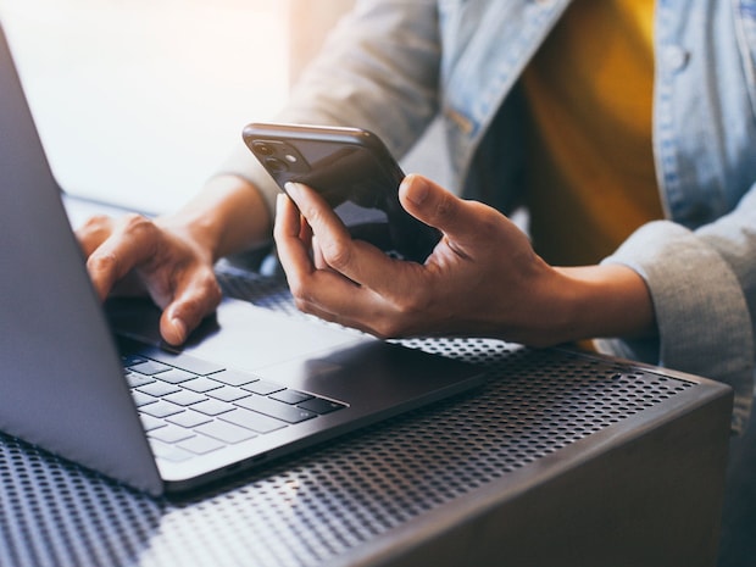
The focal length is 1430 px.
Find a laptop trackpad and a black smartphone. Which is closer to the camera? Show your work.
Laptop trackpad: pixel (237, 334), depth: about 77.8 cm
Black smartphone: pixel (345, 179), depth: about 69.8 cm
Depths: 69.8 < 77.8
Closer to the camera: black smartphone
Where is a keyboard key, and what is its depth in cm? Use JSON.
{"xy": [183, 361], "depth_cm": 72.7}
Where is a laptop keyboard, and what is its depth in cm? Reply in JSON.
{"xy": [210, 404], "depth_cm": 66.5}
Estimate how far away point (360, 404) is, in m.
0.68
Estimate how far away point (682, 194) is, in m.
1.04
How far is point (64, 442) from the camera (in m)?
0.62
